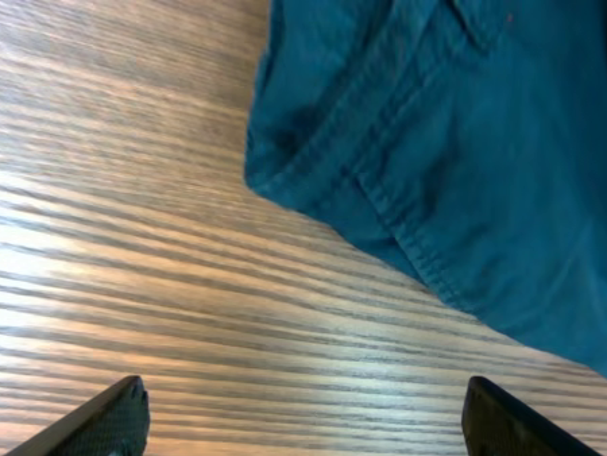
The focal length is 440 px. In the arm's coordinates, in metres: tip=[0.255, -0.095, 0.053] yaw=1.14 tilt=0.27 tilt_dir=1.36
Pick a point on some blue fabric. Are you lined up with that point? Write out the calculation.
Blue fabric: at (499, 134)
Spot straight below the gripper: (258, 267)
Offset right in the picture ≈ 0.080 m
Offset up in the picture ≈ 0.047 m
Picture right, in the arm's axes = (cos(yaw), sin(yaw)) = (cos(1.14), sin(1.14)) = (0.418, 0.909)
Picture up, in the arm's axes = (-sin(yaw), cos(yaw)) = (-0.909, 0.418)
Move = offset right × picture right + offset up × picture up = 0.080 × (0.418, 0.909) + 0.047 × (-0.909, 0.418) = (-0.009, 0.092) m
Target = tip + move = (0.255, -0.095) + (-0.009, 0.092) = (0.246, -0.003) m
Distance to move = √((-0.009)² + 0.092²) = 0.092 m
Lined up (within 0.02 m)? 0.092 ≥ 0.02, so no
